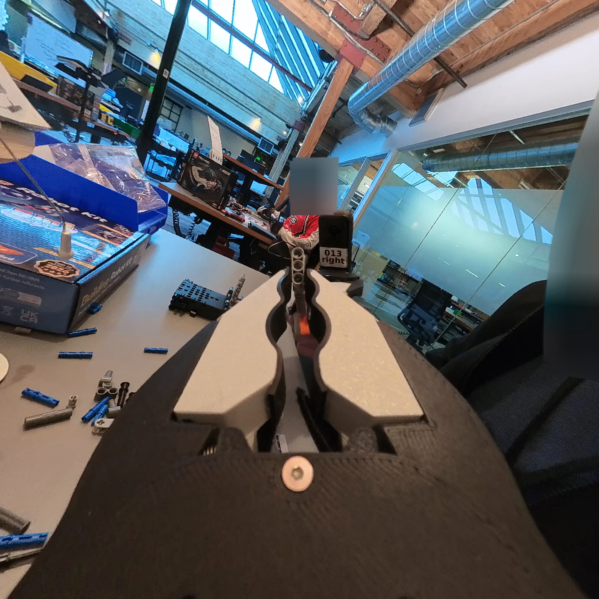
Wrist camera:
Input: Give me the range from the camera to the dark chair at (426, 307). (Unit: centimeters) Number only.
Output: 295.2
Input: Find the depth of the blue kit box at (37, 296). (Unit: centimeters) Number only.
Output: 22.6
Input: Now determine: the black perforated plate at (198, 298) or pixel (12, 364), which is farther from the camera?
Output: black perforated plate at (198, 298)
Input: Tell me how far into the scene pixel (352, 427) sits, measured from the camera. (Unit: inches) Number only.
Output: 2.6
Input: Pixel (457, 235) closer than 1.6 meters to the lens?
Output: Nope.
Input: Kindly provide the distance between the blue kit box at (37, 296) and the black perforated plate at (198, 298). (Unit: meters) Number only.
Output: 0.182
